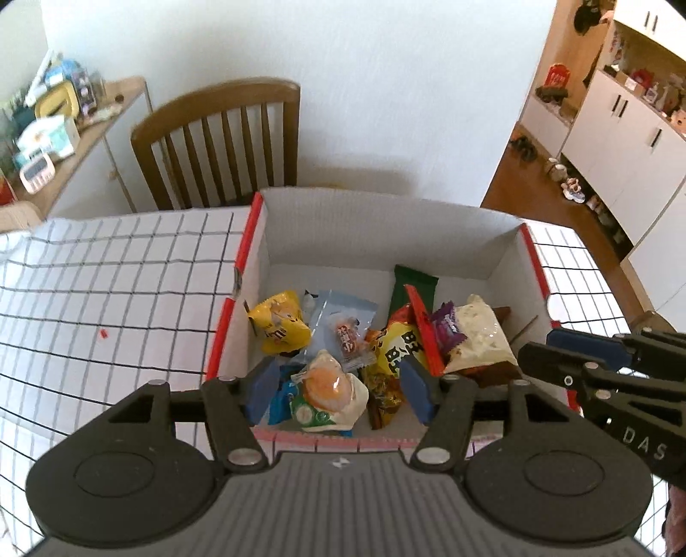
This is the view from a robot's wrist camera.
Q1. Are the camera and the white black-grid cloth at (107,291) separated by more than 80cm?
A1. no

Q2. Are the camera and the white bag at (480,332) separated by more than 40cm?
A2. no

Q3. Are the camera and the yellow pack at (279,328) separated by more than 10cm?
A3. yes

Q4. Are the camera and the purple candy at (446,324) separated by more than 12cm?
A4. yes

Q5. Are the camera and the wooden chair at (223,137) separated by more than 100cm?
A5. no

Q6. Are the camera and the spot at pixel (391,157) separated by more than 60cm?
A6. yes

